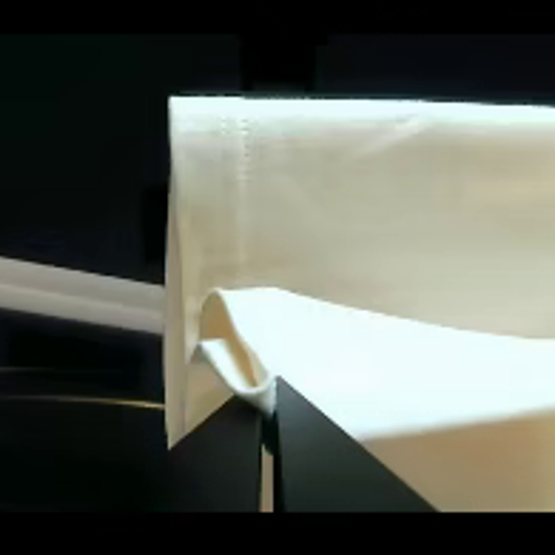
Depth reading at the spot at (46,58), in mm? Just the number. 203
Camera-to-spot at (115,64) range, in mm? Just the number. 202
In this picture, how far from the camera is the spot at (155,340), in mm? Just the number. 226
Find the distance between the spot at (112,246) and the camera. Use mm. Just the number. 219
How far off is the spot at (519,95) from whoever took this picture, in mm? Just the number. 199
